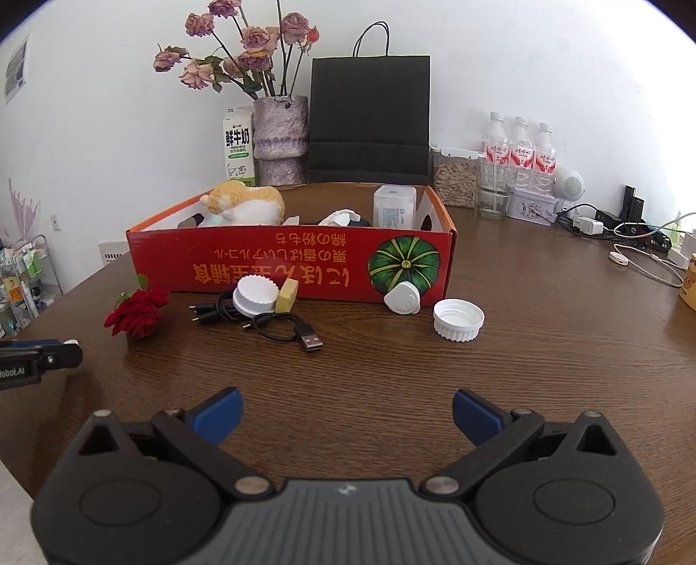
measured depth of the red cardboard box:
10.5 inches
the white lid at (255, 295) width, estimated:
1.4 inches
